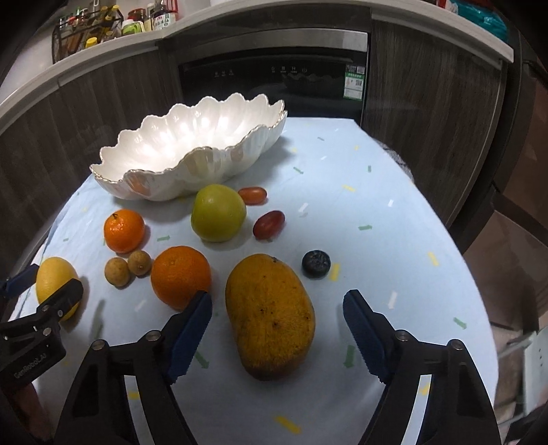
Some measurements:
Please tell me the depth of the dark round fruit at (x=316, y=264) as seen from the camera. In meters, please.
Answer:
About 0.147 m.
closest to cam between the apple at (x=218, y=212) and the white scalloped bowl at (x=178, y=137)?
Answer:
Closer: the apple
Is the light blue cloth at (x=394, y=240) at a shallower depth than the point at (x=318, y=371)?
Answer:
No.
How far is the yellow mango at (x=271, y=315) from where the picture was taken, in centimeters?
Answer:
Roughly 10.3 cm from the viewpoint.
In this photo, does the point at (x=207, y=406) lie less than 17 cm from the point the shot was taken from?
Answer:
Yes.
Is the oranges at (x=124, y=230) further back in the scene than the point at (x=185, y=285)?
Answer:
Yes.
